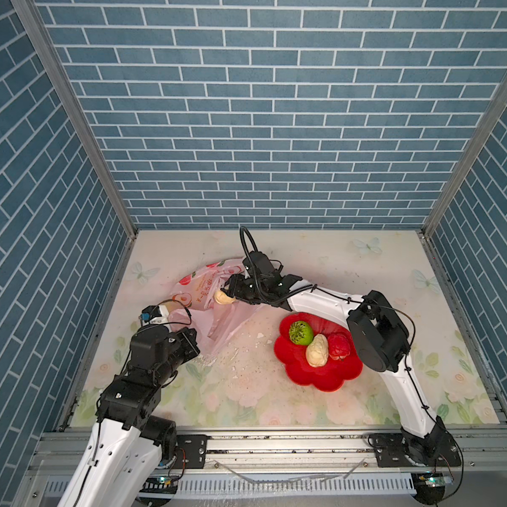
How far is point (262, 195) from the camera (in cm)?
114.3
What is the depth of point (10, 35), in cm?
68.9
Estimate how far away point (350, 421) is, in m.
0.801
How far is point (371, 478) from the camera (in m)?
0.725
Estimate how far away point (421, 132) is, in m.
0.964
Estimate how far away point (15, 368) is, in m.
0.688
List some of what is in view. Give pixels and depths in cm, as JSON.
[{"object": "green fake fruit", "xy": [301, 333], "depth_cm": 87.8}, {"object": "aluminium base rail", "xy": [289, 470], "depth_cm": 73.3}]
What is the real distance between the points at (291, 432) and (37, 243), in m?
0.783
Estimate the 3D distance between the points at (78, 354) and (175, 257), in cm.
43.0
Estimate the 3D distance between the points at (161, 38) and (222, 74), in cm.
16.2
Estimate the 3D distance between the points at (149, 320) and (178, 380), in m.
0.291
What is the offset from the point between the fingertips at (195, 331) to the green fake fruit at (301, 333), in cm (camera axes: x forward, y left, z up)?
9.9, -27.5, -2.8
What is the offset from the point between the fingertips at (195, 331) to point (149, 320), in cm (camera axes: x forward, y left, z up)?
-11.4, 7.2, 5.1
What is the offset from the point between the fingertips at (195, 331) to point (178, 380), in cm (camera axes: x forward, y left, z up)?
8.9, 7.0, -15.6
